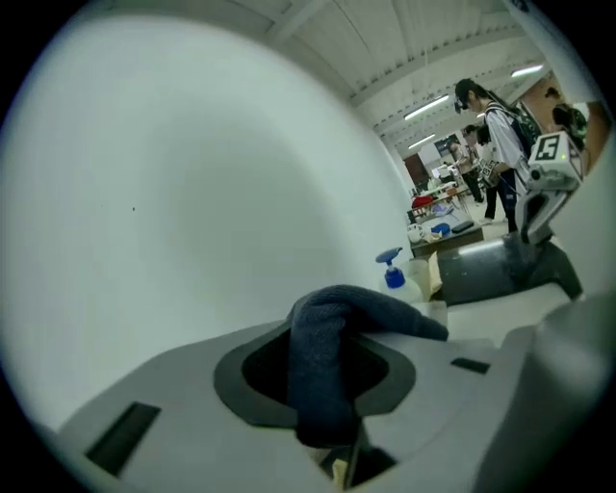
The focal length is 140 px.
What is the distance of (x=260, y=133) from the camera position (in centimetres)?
20.2

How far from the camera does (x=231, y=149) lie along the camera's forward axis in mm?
156

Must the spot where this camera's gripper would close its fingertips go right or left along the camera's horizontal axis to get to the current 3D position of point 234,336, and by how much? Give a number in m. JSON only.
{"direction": "left", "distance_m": 0.054}

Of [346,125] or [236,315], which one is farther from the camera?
[346,125]

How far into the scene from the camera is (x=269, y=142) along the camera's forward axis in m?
0.214

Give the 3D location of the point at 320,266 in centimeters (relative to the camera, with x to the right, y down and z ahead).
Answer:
(1.6, 2.9, 21.6)

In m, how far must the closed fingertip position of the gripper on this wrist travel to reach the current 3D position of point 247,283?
0.075

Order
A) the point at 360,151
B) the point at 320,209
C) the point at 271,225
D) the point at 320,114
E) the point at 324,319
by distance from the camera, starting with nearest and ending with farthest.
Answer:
the point at 324,319, the point at 271,225, the point at 320,209, the point at 320,114, the point at 360,151

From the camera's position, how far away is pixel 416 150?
3.192m

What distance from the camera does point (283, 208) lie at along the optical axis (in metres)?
0.194

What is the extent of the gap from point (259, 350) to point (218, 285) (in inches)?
2.94

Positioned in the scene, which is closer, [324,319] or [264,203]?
[324,319]

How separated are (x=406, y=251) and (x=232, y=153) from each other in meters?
0.901

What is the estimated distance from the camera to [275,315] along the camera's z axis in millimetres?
143

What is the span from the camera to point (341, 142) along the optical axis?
48.8 centimetres

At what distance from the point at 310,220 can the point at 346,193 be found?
0.641ft

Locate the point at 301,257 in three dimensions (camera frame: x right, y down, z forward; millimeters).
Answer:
(-12, 14, 193)

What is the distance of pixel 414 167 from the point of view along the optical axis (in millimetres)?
3350

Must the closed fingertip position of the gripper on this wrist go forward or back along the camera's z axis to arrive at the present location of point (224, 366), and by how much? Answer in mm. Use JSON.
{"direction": "back", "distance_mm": 64}

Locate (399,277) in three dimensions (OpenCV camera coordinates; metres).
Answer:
(0.140, 0.048, 0.203)

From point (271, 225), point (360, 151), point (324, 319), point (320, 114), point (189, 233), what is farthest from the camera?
point (360, 151)

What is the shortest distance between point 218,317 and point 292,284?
88mm

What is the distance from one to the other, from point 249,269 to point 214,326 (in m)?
0.062

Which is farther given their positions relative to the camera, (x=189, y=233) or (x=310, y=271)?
(x=310, y=271)

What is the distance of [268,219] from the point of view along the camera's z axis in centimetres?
17.1

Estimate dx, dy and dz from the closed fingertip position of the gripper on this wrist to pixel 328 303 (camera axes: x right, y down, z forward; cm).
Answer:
(0.3, -1.8, -2.3)

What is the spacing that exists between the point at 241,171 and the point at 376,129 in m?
4.586
